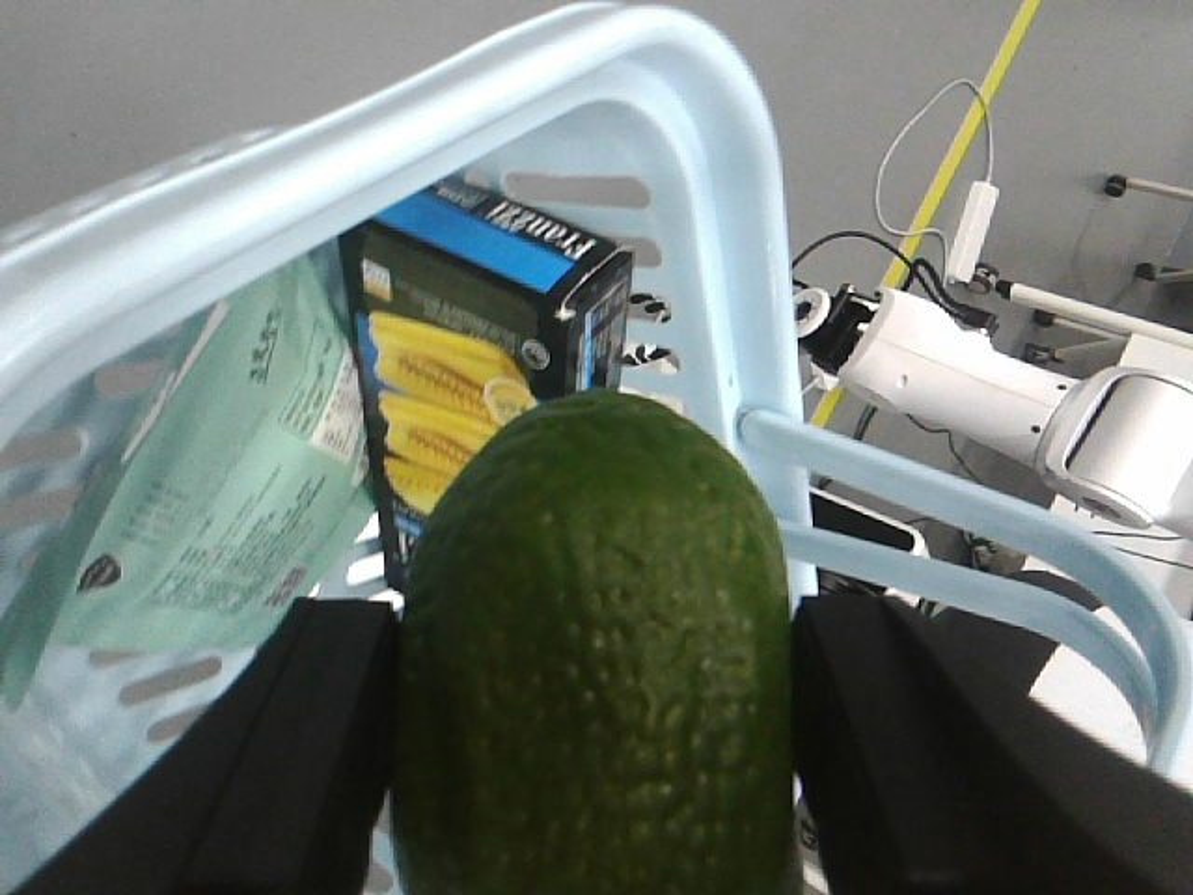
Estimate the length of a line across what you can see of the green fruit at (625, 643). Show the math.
Physical span ≈ 4.5 cm
Edge pixels: (401, 643), (789, 643)
Apparent span = 789 - 401 = 388 px
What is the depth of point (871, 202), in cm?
190.2
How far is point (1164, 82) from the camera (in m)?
2.827
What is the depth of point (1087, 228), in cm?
273.1
